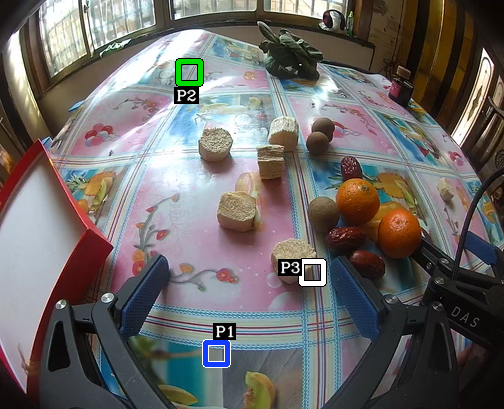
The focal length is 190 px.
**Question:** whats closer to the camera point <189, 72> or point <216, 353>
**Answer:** Point <216, 353> is closer.

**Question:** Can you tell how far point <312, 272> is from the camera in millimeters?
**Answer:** Roughly 110 mm from the viewpoint.

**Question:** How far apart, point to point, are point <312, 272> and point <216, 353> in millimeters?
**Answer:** Close to 75 mm.

